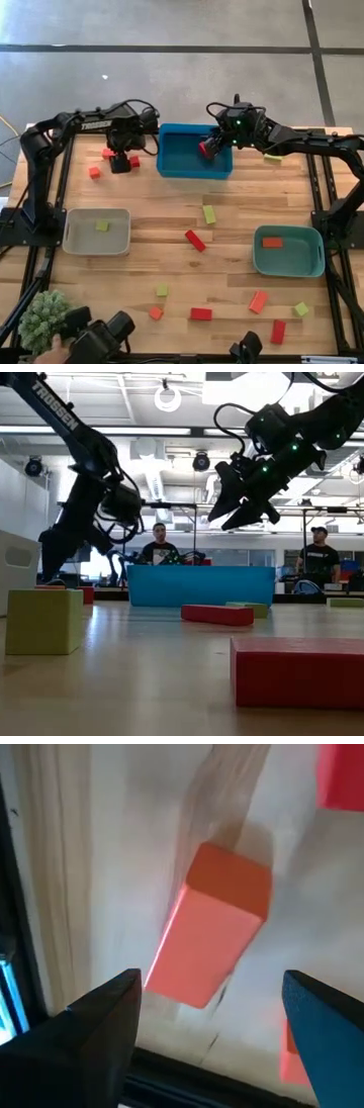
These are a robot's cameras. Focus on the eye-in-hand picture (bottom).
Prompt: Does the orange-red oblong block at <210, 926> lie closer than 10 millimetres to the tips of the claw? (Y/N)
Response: N

